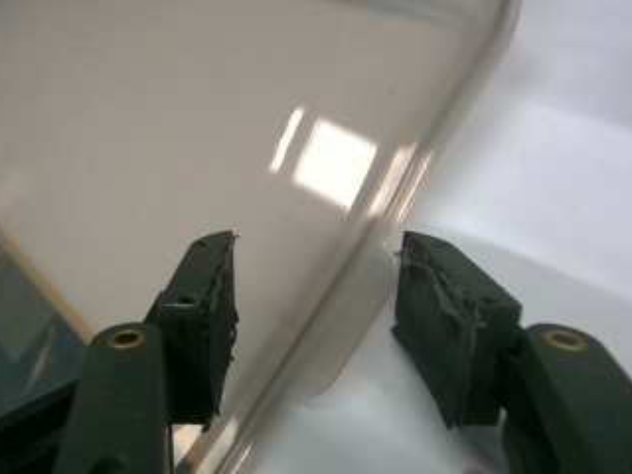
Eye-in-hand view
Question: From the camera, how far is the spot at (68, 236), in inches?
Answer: 6 in

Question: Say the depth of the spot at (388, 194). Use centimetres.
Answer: 13 cm

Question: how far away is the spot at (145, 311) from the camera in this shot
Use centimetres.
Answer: 13 cm

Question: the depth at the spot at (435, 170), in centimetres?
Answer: 12 cm

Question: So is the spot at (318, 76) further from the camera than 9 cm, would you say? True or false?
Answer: True

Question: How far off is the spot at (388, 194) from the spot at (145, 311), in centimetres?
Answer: 8 cm

